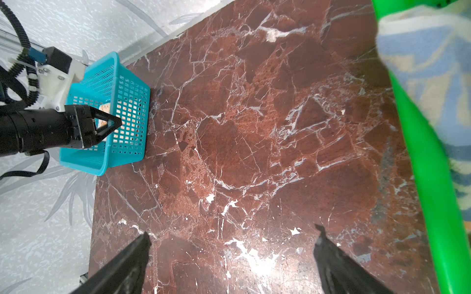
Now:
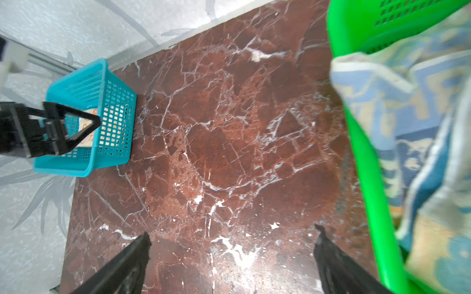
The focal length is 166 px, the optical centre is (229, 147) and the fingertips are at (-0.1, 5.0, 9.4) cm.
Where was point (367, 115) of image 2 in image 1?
[436, 95]
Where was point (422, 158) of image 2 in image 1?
out of view
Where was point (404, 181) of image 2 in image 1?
out of view
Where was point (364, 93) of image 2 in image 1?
[432, 64]
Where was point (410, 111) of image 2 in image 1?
out of view
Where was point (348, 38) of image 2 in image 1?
out of view
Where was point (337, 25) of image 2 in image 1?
out of view
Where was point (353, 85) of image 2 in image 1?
[415, 53]
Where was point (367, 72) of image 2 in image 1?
[440, 31]
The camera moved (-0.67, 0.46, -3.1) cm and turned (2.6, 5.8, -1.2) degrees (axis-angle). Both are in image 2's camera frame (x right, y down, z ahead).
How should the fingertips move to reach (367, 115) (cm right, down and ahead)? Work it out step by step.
Same point in image 1: (436, 95)
Lens distortion: small
With the camera's turn undone = (436, 95) rotated by (-2.6, -5.8, 1.2) degrees = (397, 112)
Parallax in x = 397 - 367 = 30 px
Pixels from centre = 397 - 229 = 168 px
Depth = (focal length · move right - pixels from centre · move ahead) / parallax = (166 · (-0.67) - 168 · (-3.1)) / 30 = (-111.22 - (-520.8)) / 30 = 409.58 / 30 = 13.7 cm
Right of the camera = (x - centre x) · depth / focal length = (367 - 229) · 13.7 / 166 = 11.4 cm
Down from the camera = (y - centre y) · depth / focal length = (115 - 147) · 13.7 / 166 = -2.6 cm
Offset = (right, down, depth) - fingertips = (11.4, -2.6, 13.7) - (-0.1, 5.0, 9.4) = (11.5, -7.6, 4.3) cm
Between the fingers? no
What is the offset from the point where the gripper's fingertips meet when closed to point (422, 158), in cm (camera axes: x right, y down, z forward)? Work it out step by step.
Same point in image 1: out of view, so can't triangulate
Depth by eye ≈ 18.2 cm
Right of the camera ≈ 21.2 cm
Down from the camera ≈ 1.0 cm
Offset = (right, down, depth) - fingertips = (21.2, 1.0, 18.2) - (-0.1, 5.0, 9.4) = (21.3, -4.0, 8.8) cm
Between the fingers? no
